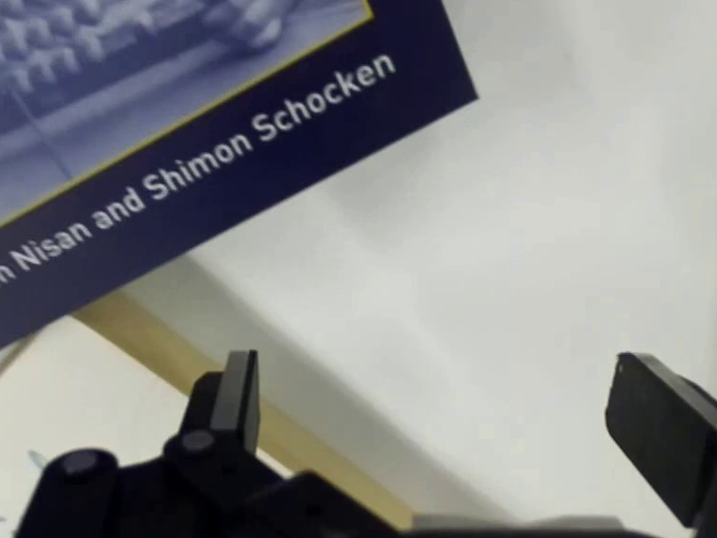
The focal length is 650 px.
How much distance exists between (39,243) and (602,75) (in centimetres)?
15.4

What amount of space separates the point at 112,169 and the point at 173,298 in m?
0.062

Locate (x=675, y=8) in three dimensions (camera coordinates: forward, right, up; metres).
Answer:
(0.180, 0.082, 0.068)

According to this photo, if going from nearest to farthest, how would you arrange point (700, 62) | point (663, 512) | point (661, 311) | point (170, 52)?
1. point (170, 52)
2. point (700, 62)
3. point (661, 311)
4. point (663, 512)

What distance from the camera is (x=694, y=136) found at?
0.639 feet

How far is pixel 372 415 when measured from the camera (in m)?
0.223

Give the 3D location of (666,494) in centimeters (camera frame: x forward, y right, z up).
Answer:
(13.9, 6.4, -4.7)

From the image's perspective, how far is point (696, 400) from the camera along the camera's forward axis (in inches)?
5.26

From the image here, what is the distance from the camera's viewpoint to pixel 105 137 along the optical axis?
14.1 cm

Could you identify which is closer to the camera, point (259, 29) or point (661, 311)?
point (259, 29)

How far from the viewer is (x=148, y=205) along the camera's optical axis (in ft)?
0.489

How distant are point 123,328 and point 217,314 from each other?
1.18 inches

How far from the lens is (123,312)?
0.189 metres

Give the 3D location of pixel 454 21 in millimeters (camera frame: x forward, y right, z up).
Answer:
(174, 24, 64)

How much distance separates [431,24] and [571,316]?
0.372ft

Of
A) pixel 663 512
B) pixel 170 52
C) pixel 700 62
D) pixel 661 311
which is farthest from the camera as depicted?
pixel 663 512

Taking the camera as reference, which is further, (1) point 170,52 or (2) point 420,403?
(2) point 420,403

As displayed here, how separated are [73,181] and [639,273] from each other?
0.553ft

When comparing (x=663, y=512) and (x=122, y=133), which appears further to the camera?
(x=663, y=512)

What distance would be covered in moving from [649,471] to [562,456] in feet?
0.321

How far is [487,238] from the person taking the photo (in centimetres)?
20.0

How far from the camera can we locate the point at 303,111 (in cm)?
14.5

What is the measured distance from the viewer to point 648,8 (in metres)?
0.179
